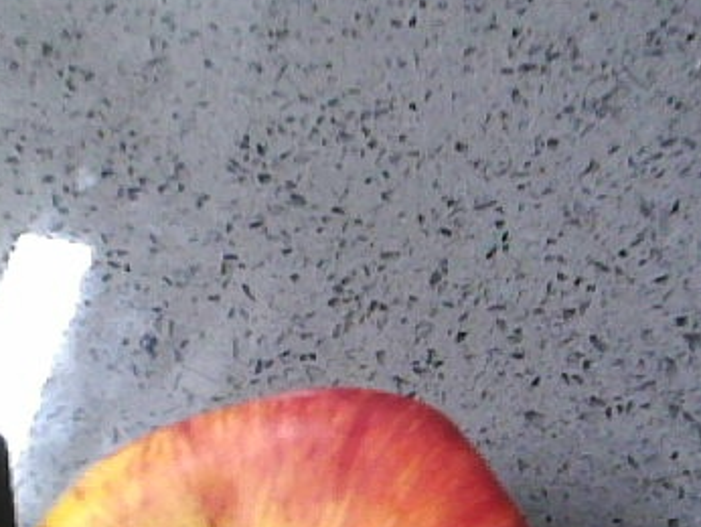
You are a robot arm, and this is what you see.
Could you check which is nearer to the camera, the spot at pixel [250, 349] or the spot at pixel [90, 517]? the spot at pixel [90, 517]
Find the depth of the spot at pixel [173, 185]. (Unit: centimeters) 19.4 cm
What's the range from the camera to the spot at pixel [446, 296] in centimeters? 18.0 cm
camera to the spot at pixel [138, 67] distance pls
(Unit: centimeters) 20.6 cm
